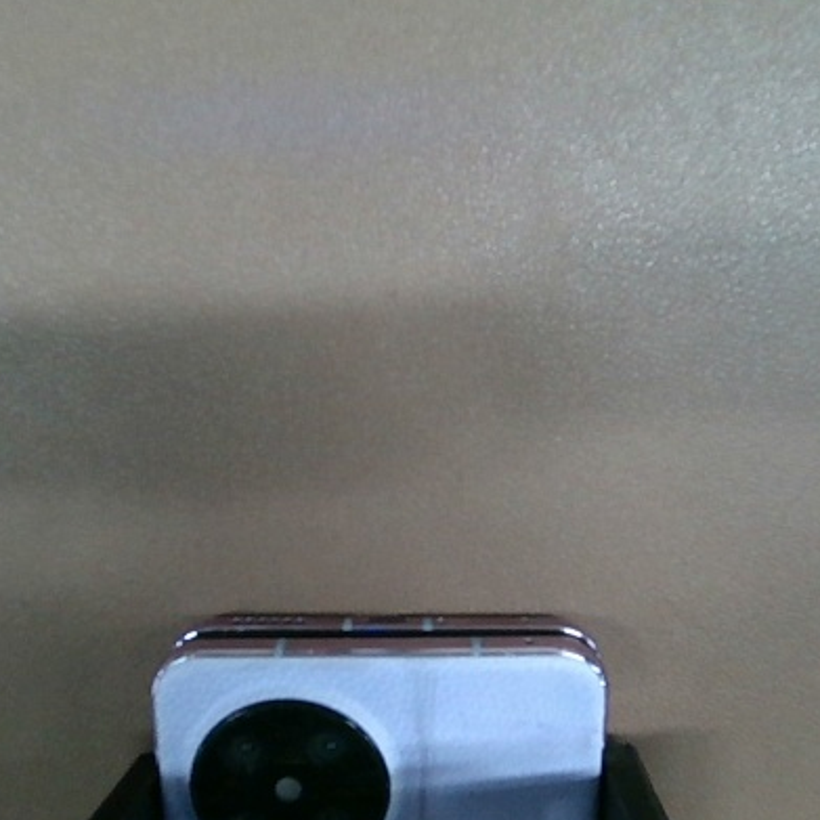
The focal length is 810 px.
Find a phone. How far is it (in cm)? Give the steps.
Position in the image: (382, 779)
Endpoints: (162, 794), (596, 794)
Apparent span = 596 - 162 = 434 px
True span ≈ 7.2 cm
Depth = focal length × true span / apparent span = 810 × 7.2 / 434 = 13.4 cm
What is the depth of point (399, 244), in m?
0.129
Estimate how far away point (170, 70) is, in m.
0.123
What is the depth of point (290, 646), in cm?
13.3
